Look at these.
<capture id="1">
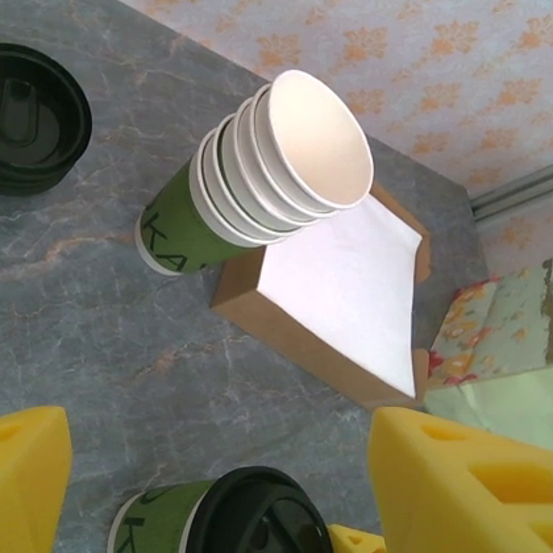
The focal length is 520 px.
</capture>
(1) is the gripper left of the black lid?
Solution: no
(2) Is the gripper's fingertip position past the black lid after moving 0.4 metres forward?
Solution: yes
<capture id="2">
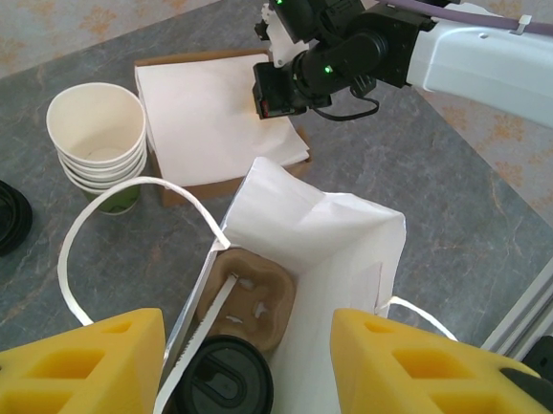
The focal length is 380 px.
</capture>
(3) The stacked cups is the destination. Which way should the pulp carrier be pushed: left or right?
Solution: left
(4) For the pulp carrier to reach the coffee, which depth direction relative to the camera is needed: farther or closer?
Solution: closer
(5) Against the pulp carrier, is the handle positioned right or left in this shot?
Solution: left
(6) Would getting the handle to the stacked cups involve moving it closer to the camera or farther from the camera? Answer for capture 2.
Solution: farther
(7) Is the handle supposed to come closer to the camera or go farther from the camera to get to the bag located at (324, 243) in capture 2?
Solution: farther
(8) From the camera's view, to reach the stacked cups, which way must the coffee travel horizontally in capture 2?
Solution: left
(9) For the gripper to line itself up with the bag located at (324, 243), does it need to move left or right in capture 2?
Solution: right
